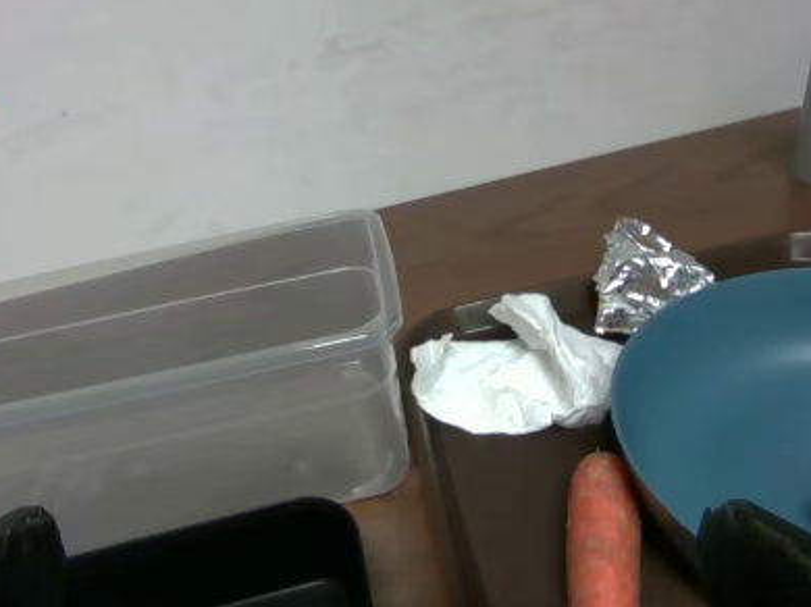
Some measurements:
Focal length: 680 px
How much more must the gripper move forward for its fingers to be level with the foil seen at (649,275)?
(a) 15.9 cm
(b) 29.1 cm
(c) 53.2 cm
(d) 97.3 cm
b
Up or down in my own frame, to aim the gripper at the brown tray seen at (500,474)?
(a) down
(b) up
a
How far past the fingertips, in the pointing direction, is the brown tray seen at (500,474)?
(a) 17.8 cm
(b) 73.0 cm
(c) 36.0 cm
a
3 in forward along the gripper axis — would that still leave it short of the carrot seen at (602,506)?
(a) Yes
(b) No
a
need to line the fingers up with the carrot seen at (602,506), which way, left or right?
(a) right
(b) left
a
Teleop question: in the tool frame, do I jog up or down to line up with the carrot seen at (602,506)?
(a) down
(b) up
a
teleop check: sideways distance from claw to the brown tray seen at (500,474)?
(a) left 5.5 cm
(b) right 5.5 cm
b
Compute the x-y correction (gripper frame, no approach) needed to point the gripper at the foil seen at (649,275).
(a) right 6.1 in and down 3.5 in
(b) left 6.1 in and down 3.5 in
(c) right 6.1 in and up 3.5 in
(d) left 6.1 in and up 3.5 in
a
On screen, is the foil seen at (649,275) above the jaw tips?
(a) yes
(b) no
a
